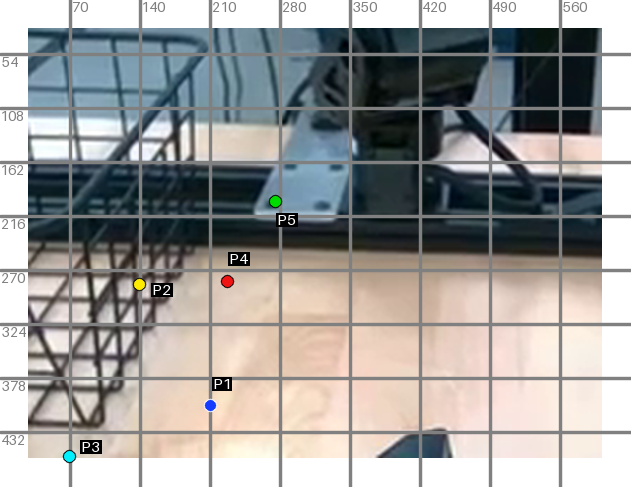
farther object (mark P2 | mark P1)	Mark P2.
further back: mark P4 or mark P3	Mark P4.
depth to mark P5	0.589m.
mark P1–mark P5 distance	0.168m.
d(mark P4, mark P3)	0.151m.
